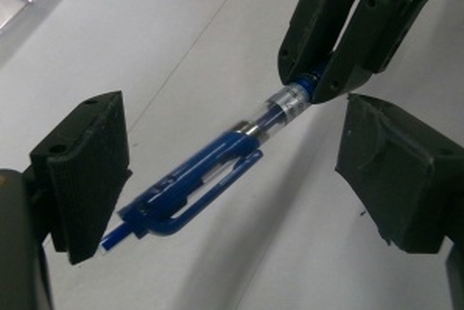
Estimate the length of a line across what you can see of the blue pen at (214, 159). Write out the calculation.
True span ≈ 1.5 cm
Edge pixels: (204, 146), (231, 182)
Apparent span = √((231 - 204)² + (182 - 146)²) = 45 px
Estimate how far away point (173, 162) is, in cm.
17.1
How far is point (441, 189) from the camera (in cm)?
7.5
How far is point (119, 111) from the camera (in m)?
0.106
